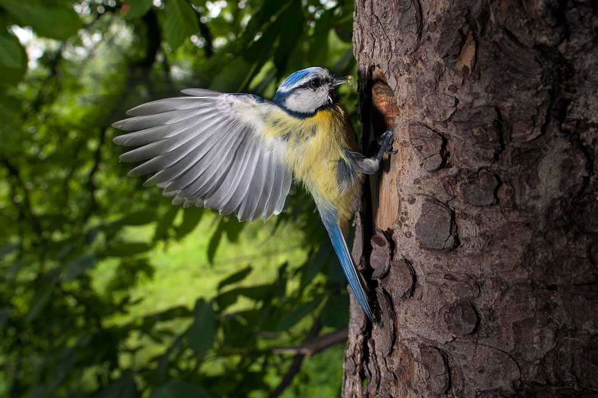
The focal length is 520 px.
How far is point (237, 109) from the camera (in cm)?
54.4
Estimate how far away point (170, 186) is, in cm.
54.0
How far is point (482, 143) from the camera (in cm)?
38.8
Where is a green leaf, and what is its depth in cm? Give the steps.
Location: (202, 328)
Edges: (199, 354), (202, 298)
Apparent span = √((202 - 199)² + (354 - 298)²) = 56 px
Actual span ≈ 8.0 cm
Distance from the camera = focal length × actual span / apparent span = 520 × 8.0 / 56 = 74.3 cm
